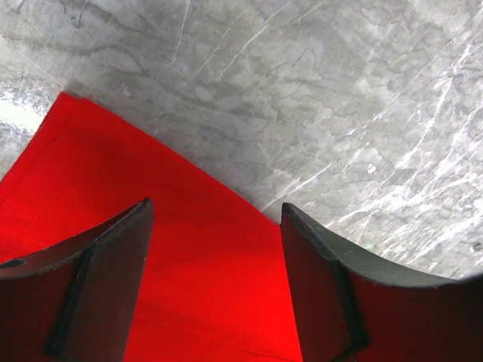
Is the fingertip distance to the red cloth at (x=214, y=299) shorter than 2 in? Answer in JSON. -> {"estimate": false}
